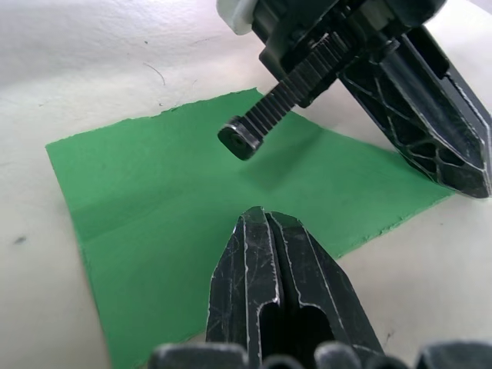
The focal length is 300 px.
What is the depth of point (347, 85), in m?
0.118
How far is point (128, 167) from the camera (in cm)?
11.3
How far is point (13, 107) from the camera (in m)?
0.125
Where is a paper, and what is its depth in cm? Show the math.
Position in the image: (156, 192)
Endpoints: (83, 257), (402, 160)
Size in the image = √((402 - 83)² + (257 - 160)²) = 333 px
Physical size ≈ 12.9 cm
Distance = focal length · physical size / size in the image = 300 · 12.9 / 333 = 11.6 cm
